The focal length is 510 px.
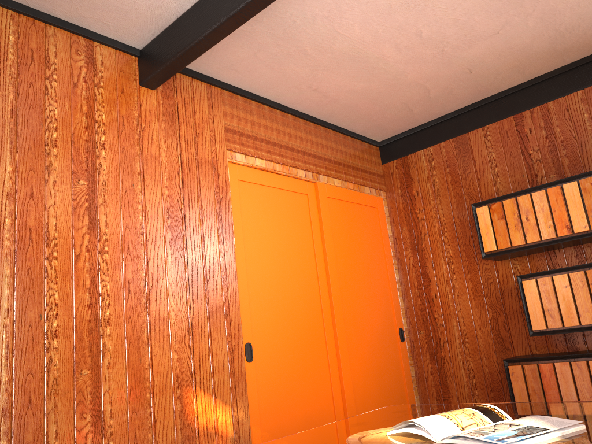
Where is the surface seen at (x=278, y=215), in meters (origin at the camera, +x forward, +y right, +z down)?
(3.40, -0.11, -0.04)

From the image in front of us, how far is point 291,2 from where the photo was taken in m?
2.55

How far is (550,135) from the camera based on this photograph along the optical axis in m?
3.56

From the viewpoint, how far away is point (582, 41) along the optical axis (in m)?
3.24

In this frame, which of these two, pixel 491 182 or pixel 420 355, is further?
pixel 420 355

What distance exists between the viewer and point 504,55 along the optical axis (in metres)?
3.29

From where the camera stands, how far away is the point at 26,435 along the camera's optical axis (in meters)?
1.95

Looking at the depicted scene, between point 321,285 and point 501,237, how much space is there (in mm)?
1243

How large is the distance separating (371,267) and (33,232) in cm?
253

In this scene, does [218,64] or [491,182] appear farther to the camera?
[491,182]

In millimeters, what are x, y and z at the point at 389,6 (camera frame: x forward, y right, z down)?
(2676, 487, -1124)

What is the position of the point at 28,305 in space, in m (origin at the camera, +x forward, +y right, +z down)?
(2.07, -1.08, 0.34)

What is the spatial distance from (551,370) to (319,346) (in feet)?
4.68

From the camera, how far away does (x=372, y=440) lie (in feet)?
4.78

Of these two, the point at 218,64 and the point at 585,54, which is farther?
the point at 585,54

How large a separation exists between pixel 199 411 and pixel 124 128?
4.83ft

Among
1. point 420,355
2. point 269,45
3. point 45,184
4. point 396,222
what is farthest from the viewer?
point 396,222

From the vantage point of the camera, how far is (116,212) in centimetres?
246

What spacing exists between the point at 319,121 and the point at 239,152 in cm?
94

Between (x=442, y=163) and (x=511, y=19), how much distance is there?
136 cm

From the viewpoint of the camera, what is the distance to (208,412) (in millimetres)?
2569

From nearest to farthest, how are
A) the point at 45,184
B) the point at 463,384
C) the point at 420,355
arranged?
the point at 45,184, the point at 463,384, the point at 420,355

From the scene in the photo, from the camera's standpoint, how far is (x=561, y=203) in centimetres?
317
